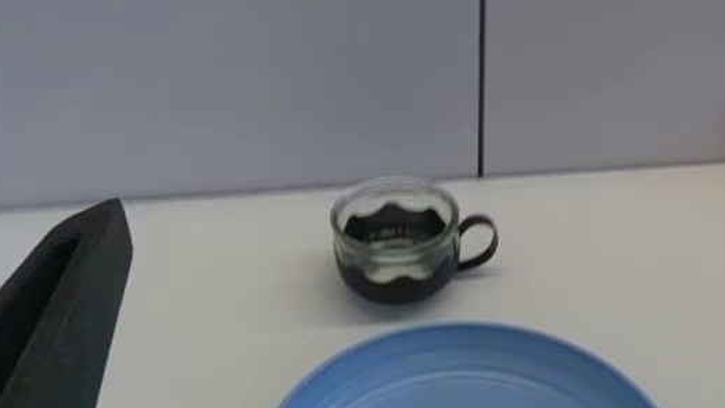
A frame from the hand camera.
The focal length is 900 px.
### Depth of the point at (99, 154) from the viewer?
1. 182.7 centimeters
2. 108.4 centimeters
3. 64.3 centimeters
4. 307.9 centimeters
3

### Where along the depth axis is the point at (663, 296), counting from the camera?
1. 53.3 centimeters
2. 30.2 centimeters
1

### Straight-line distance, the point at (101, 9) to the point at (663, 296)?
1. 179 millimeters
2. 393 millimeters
2

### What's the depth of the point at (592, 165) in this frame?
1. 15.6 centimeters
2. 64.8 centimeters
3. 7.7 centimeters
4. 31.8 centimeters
2

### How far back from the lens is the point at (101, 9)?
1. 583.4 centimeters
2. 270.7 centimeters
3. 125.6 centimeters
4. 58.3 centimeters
4

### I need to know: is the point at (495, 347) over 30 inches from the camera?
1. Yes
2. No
2

